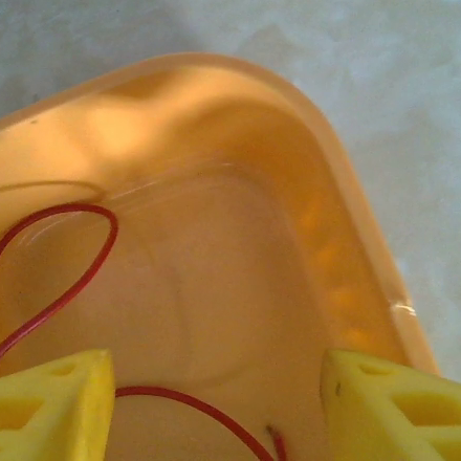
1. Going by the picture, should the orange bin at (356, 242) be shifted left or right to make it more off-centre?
Right.
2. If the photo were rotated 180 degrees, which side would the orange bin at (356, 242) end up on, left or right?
Left.
